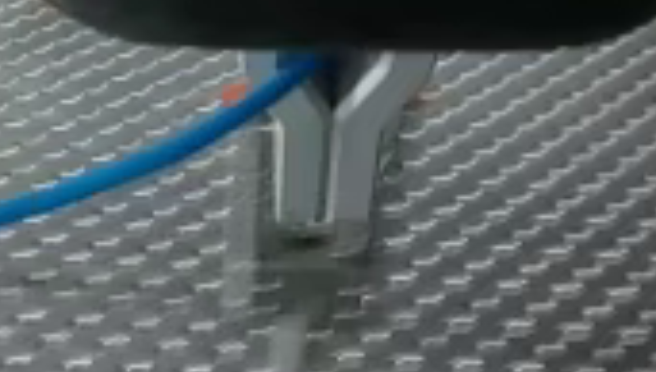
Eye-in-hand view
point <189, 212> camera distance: 444mm
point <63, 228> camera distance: 431mm
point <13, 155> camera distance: 461mm
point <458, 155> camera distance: 489mm
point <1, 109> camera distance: 484mm
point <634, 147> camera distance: 506mm
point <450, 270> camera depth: 435mm
